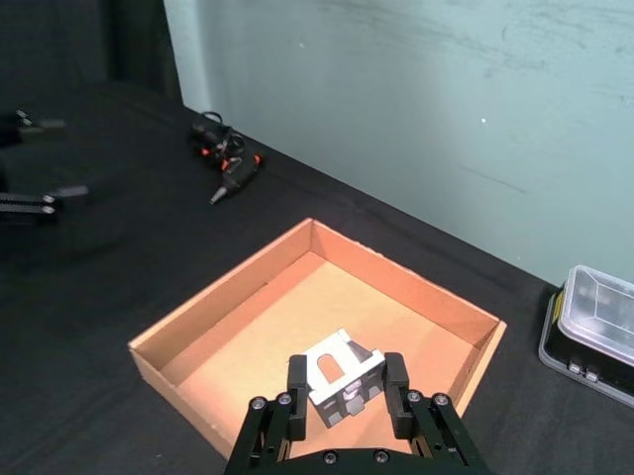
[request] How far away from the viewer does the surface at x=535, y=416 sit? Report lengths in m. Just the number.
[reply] 0.294
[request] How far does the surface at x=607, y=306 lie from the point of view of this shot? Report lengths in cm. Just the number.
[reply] 31.9
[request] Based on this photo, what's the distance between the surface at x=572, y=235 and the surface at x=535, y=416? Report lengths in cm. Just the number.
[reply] 43.6
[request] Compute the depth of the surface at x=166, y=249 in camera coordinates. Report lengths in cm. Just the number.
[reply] 39.4
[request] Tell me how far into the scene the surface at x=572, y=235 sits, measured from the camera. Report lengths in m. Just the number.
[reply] 0.625
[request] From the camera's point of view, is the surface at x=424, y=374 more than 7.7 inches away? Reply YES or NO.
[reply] YES
